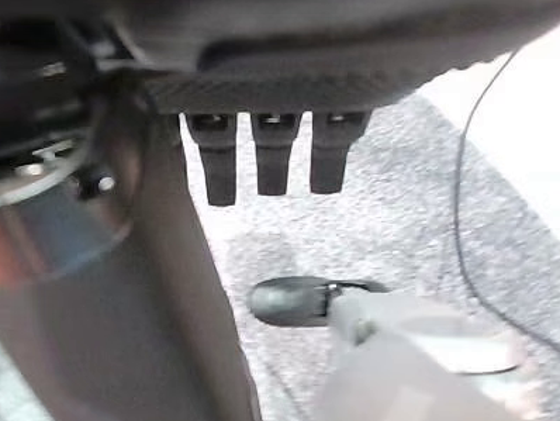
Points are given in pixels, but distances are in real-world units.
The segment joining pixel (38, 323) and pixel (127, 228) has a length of 0.02 m.
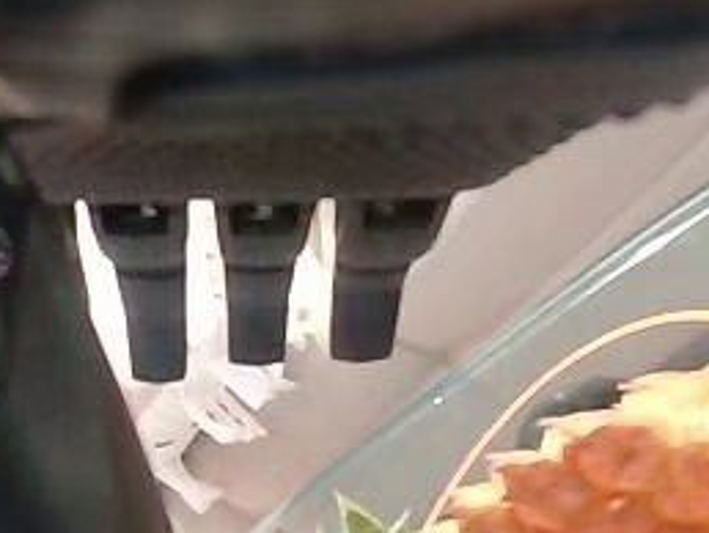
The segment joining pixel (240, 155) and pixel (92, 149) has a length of 0.01 m.
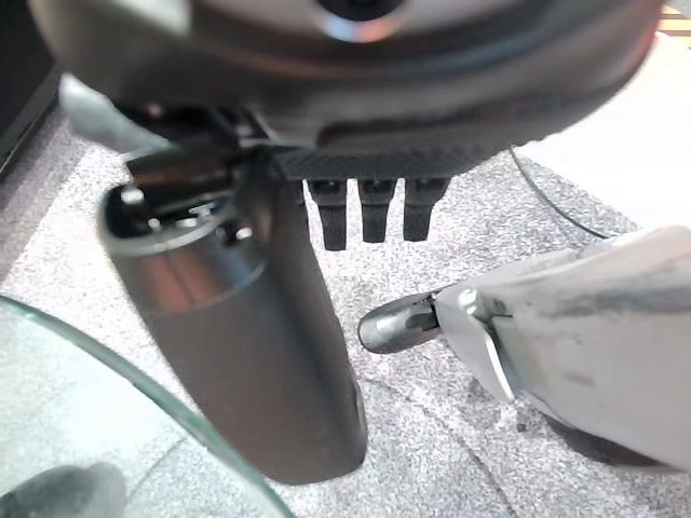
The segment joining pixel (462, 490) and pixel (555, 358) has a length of 0.38 m.
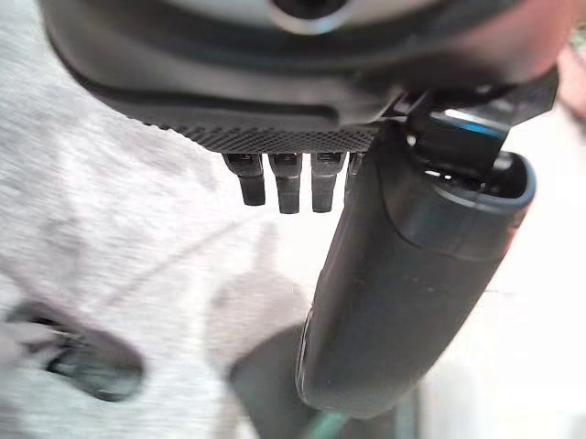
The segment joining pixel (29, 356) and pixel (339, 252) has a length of 0.42 m.
